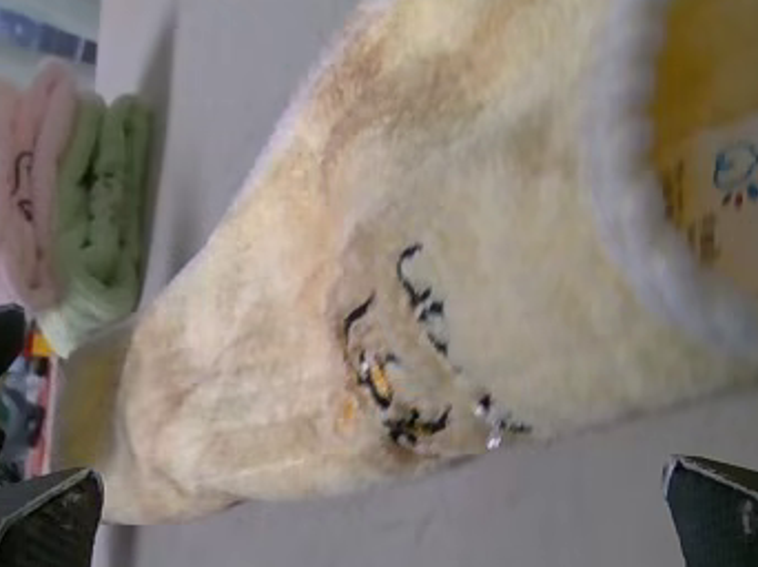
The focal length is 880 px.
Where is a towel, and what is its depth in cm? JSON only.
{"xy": [21, 129], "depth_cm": 50.4}
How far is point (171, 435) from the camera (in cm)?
30.6
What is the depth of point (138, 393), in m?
0.35
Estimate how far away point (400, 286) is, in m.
0.15
